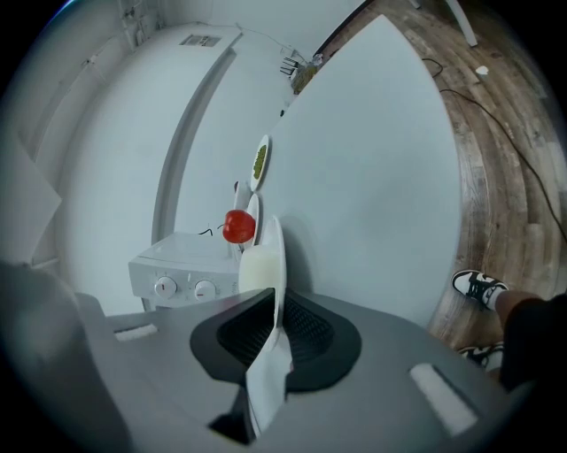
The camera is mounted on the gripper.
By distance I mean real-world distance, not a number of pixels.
Query: need distance the spot at (306, 107) to the spot at (223, 157)
A rough figure will do. Tell me briefly.
Result: About 135 centimetres apart.
Query: i need the depth for the spot at (229, 154)
A rough figure will do. Tell me briefly.
Result: Looks like 126 centimetres.
Query: The spot at (306, 107) is how far from the camera? A rough figure will do. Tell me briefly.
Result: Roughly 16 centimetres.
Query: Which one is closer to the lens, the spot at (223, 157) or the spot at (216, 257), in this image? Answer in a sentence.
Result: The spot at (216, 257) is nearer.
Query: What's the camera's distance to the spot at (256, 103)? A rough figure will do. Tell me briefly.
Result: 131 centimetres or so.
Query: Which is nearer in depth, the spot at (304, 200) or the spot at (200, 135)? Tell me briefly.
Result: Should be the spot at (304, 200).
Query: I need the actual distance from the spot at (229, 154) to the spot at (216, 257), not the on-screen one. A rough figure will do. Answer in a sentence.
Result: I get 132 centimetres.
Query: What's the as-the-crow-flies distance from the spot at (256, 103) to the spot at (304, 200)? A rough figure will do. Tell me briefly.
Result: Somewhere around 191 centimetres.
